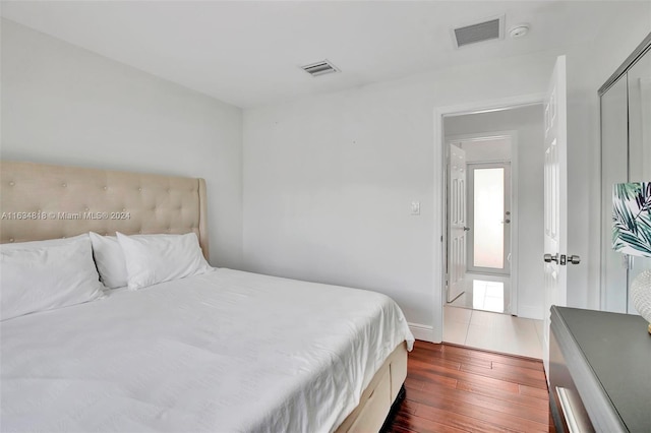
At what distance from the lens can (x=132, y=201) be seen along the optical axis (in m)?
2.49

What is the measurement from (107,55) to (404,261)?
9.78ft

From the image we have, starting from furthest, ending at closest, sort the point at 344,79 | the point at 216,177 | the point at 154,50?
the point at 216,177
the point at 344,79
the point at 154,50

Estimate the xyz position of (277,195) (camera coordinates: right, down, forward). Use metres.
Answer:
(-0.55, -0.24, 3.58)

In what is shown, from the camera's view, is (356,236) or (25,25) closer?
(25,25)

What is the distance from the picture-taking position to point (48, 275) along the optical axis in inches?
66.7

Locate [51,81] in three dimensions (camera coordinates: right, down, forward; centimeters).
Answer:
(-188, -92, 214)

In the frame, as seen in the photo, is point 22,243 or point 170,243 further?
point 170,243

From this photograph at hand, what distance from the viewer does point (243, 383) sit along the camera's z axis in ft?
3.33

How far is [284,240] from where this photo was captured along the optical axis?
11.7 ft

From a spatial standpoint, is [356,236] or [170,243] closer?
[170,243]

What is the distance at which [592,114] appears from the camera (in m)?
2.18

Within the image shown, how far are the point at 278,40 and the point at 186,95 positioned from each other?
4.37ft

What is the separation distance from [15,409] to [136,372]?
0.30 m

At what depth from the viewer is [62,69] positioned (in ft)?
7.19

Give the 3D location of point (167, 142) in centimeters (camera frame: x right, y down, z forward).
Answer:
(-146, -68, 288)

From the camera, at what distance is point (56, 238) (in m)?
2.07

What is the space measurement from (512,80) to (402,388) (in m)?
2.45

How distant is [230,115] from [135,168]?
4.28ft

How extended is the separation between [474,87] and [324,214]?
1.78 metres

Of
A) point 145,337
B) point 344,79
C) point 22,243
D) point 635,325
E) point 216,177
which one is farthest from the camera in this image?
point 216,177

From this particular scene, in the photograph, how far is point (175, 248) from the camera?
2443mm

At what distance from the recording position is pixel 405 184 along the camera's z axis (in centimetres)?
289
